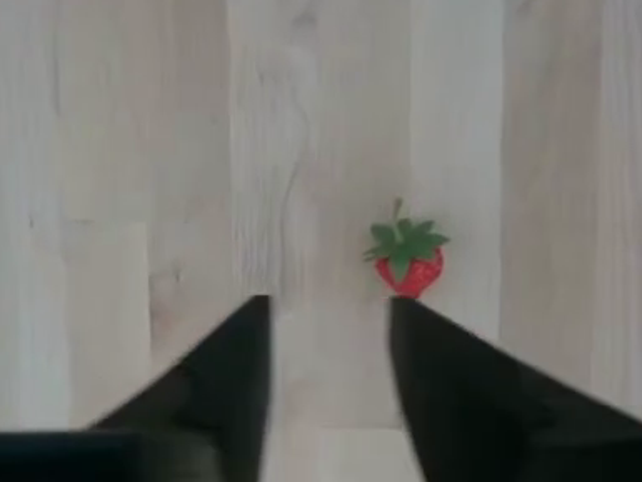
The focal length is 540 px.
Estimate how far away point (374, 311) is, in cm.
28.9
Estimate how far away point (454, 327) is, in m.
0.090
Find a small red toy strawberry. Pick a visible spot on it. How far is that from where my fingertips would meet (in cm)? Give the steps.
Where the fingertips would meet: pixel (336, 324), depth ≈ 11.0 cm
Small red toy strawberry: pixel (406, 256), depth ≈ 25.6 cm
Forward = object depth − fingertip depth = 25.6 − 11.0 = 14.6 cm
Right of the fingertips ≈ 4.7 cm
Down from the fingertips ≈ -0.7 cm
Straight-line distance = √(forward² + right² + down²) = √(14.6² + 4.7² + (-0.7)²) = 15.4 cm
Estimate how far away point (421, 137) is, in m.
0.280
